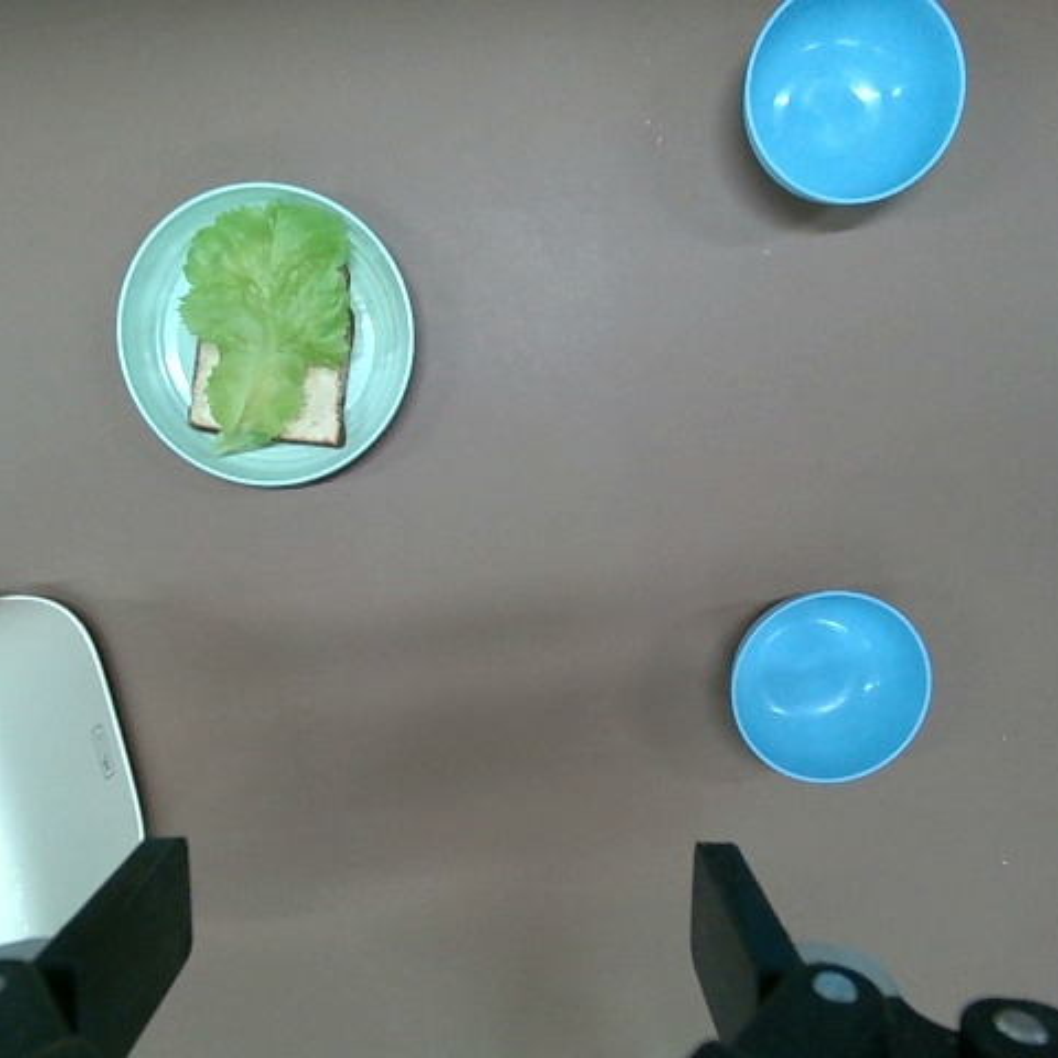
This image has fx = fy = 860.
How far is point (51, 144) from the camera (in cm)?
57.0
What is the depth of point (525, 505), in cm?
60.3
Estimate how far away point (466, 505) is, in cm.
60.4
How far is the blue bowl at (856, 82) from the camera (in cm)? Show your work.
Real size ≈ 13.2 cm
Opposite edges: (743, 102), (964, 102)
Size in the image = 964 - 743 = 221 px
Depth = focal length * real size / size in the image = 860 * 13.2 / 221 = 51.4 cm
